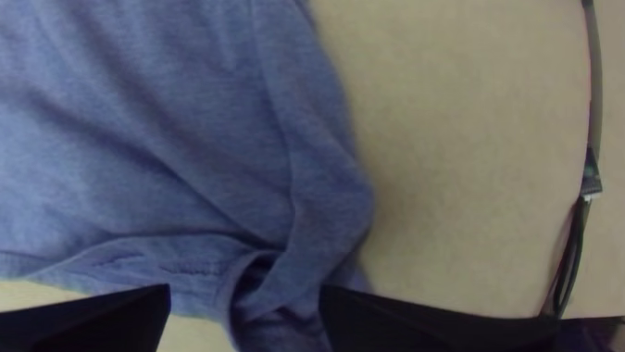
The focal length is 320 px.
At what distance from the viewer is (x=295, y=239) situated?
0.127m

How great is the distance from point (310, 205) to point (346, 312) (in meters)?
0.051

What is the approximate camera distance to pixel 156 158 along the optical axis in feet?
0.418

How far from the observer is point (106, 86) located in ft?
0.385

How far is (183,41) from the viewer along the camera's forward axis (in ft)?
0.400

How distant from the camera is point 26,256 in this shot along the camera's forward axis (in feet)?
0.430

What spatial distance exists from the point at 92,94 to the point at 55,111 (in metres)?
0.026

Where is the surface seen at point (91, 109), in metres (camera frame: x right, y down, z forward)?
(-0.102, -0.035, 0.123)

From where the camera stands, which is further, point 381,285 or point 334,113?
point 381,285

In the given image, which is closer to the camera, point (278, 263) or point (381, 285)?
point (278, 263)

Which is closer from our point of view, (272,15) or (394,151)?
(272,15)

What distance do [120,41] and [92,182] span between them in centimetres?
6.9

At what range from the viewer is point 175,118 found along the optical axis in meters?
0.125

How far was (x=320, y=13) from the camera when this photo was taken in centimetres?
13.5

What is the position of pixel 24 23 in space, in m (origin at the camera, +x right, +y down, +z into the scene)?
(-0.162, -0.102, 0.117)

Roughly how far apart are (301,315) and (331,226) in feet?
0.142

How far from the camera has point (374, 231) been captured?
0.490 ft

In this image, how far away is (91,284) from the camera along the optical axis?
0.134 meters

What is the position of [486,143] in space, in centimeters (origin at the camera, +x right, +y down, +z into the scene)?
(9.1, -1.9, 14.7)

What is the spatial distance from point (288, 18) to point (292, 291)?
113 mm

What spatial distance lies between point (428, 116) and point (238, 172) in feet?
0.300
